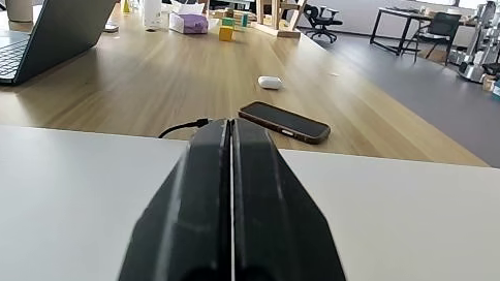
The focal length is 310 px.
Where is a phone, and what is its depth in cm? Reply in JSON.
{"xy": [283, 123], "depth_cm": 52.9}
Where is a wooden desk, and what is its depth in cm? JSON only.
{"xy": [148, 81], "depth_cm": 66.0}
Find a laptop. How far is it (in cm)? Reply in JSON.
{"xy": [44, 14], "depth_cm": 49.9}
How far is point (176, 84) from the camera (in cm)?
66.4
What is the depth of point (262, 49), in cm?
119.7
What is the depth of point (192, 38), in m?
1.21
